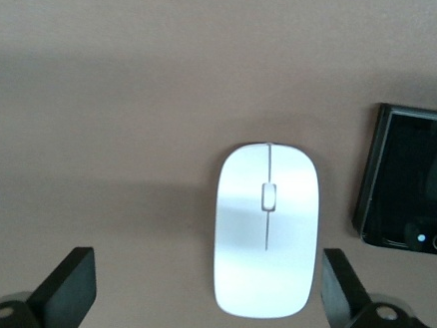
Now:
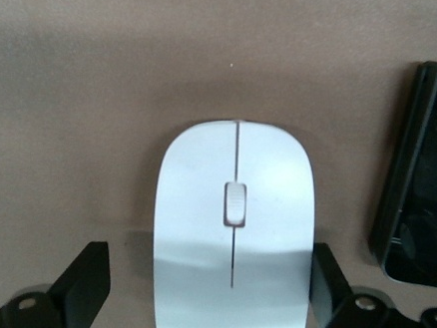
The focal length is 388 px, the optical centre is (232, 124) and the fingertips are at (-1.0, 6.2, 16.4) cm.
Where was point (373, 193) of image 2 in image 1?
[354, 188]
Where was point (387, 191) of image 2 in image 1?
[363, 187]
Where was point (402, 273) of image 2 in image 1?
[373, 240]
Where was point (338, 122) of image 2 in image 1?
[329, 141]
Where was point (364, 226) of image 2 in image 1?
[349, 210]
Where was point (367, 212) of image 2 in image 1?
[350, 200]
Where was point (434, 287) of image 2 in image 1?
[394, 249]
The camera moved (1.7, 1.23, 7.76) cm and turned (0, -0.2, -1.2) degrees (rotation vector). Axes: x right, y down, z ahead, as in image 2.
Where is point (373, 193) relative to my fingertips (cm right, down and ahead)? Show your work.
Match in image 1: (354, 188)
Lens distortion: small
With the camera's turn undone = (354, 188) rotated by (0, 0.2, 1.2) degrees = (354, 191)
Disparity in x = 354 - 373 = -19 px
Pixels from centre = 354 - 232 = 122 px
Depth = (focal length * move right - pixels from centre * move ahead) / disparity = (388 * 1.7 - 122 * 7.76) / (-19) = (659.6 - 946.72) / (-19) = -287.12 / (-19) = 15.1 cm
Right of the camera = (x - centre x) * depth / focal length = (373 - 232) * 15.1 / 388 = 5.5 cm
Down from the camera = (y - centre y) * depth / focal length = (193 - 124) * 15.1 / 388 = 2.7 cm
From the fingertips = (right, down, depth) - fingertips = (5.5, 2.7, 15.1) - (-1.0, 6.2, 16.4) = (6.5, -3.5, -1.3) cm
Between the fingers? no
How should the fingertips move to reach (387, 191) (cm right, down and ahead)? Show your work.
Match in image 1: (363, 187)
Lens distortion: small
With the camera's turn undone = (363, 187) rotated by (0, 0.2, 1.2) degrees = (363, 190)
Disparity in x = 363 - 387 = -24 px
Pixels from centre = 363 - 232 = 131 px
Depth = (focal length * move right - pixels from centre * move ahead) / disparity = (388 * 1.7 - 131 * 7.76) / (-24) = (659.6 - 1016.56) / (-24) = -356.96 / (-24) = 14.9 cm
Right of the camera = (x - centre x) * depth / focal length = (387 - 232) * 14.9 / 388 = 6.0 cm
Down from the camera = (y - centre y) * depth / focal length = (191 - 124) * 14.9 / 388 = 2.6 cm
From the fingertips = (right, down, depth) - fingertips = (6.0, 2.6, 14.9) - (-1.0, 6.2, 16.4) = (7.0, -3.6, -1.5) cm
Between the fingers? no
